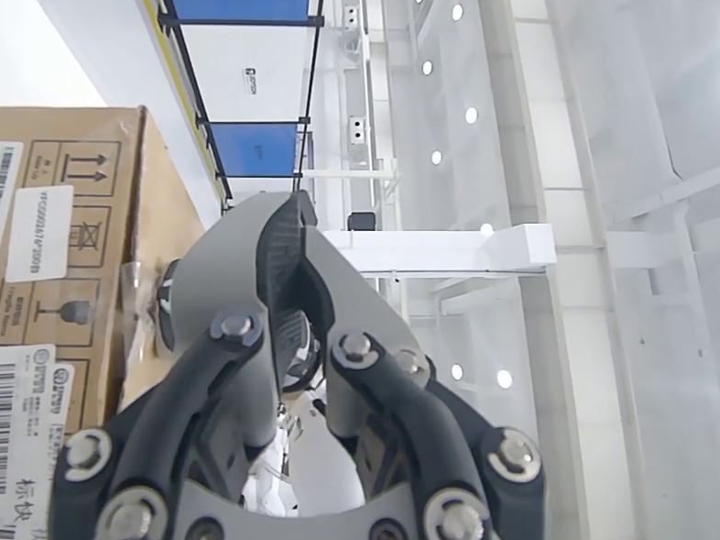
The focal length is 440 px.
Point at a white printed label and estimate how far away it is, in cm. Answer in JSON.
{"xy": [40, 225], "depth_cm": 21.1}
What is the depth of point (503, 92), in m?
5.69
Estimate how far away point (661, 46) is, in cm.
413.1
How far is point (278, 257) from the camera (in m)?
0.11
